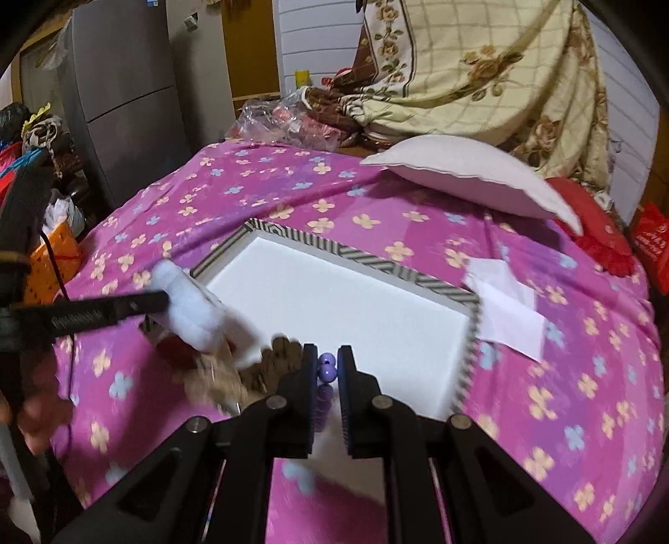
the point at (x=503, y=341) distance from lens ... 9.2 inches
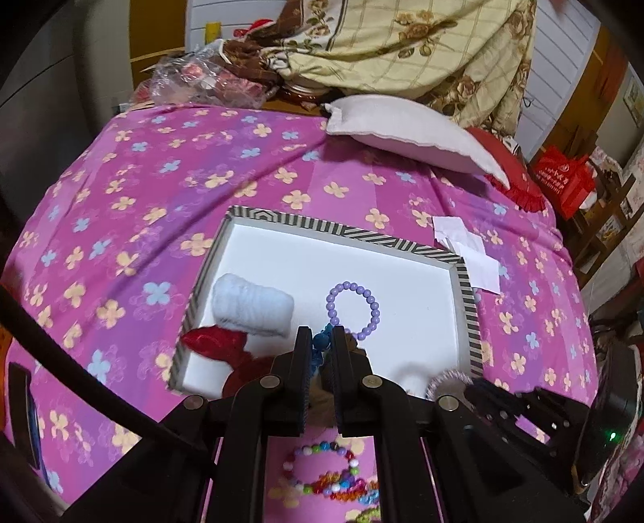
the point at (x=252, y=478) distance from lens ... 1.6 inches
